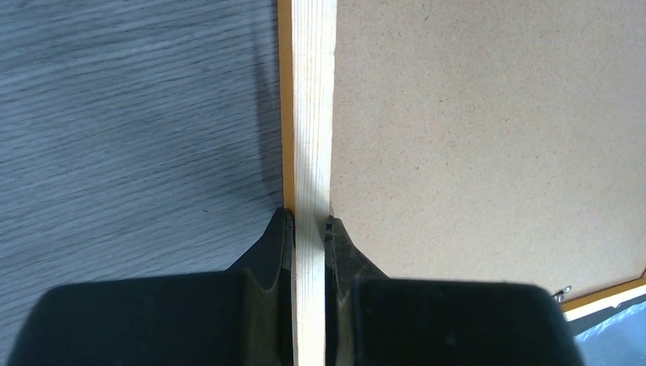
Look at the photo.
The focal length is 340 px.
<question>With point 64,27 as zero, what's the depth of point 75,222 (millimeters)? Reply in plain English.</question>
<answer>27 millimetres.</answer>
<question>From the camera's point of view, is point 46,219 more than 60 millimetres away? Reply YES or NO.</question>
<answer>YES</answer>
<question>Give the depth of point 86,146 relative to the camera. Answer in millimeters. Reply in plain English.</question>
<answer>That's 114 millimetres.</answer>
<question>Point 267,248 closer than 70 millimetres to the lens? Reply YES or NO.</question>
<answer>NO</answer>
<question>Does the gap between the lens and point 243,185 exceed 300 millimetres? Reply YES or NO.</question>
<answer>NO</answer>
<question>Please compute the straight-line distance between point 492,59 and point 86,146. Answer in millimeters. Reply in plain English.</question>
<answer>Roughly 167 millimetres.</answer>
